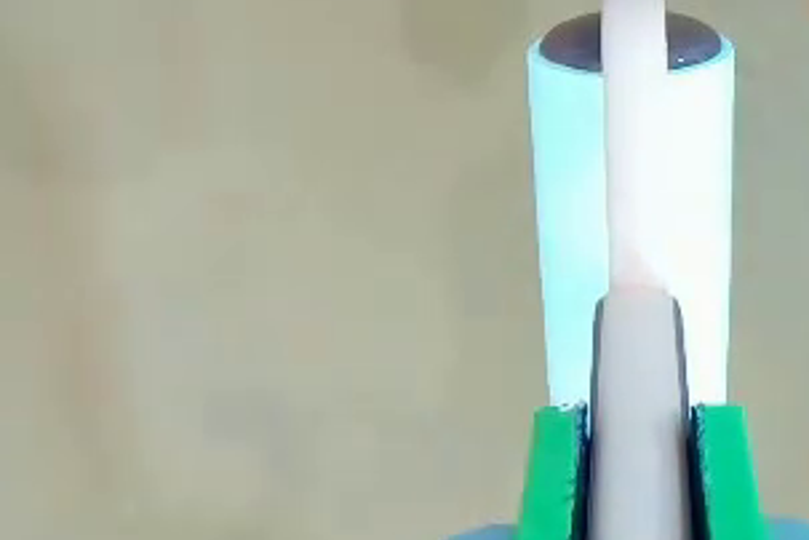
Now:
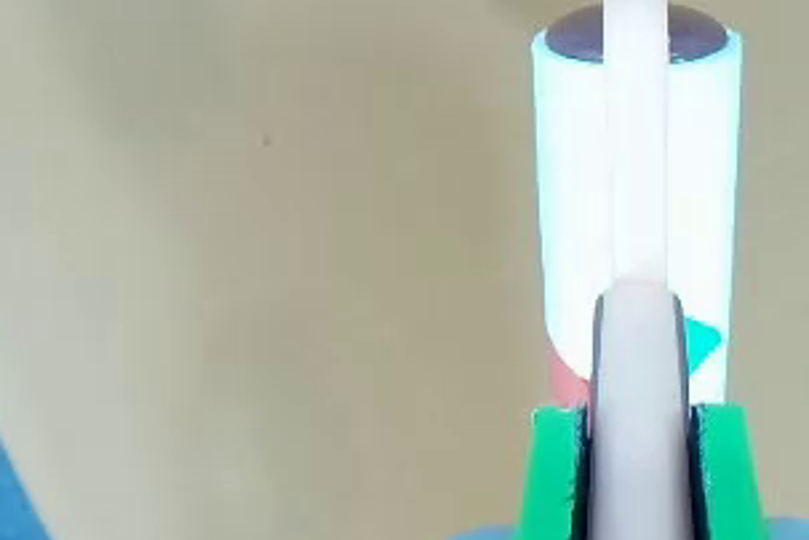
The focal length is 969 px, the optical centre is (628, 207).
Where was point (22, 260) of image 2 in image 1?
out of view
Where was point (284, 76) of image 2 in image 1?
out of view
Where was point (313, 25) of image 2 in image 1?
out of view
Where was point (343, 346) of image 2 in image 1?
out of view
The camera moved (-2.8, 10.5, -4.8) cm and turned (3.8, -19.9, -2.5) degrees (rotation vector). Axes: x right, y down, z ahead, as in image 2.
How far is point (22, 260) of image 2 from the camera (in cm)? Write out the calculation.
In image 1: out of view, so can't triangulate
Estimated depth ≈ 39.0 cm
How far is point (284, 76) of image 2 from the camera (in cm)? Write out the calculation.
In image 1: out of view, so can't triangulate
Estimated depth ≈ 38.6 cm
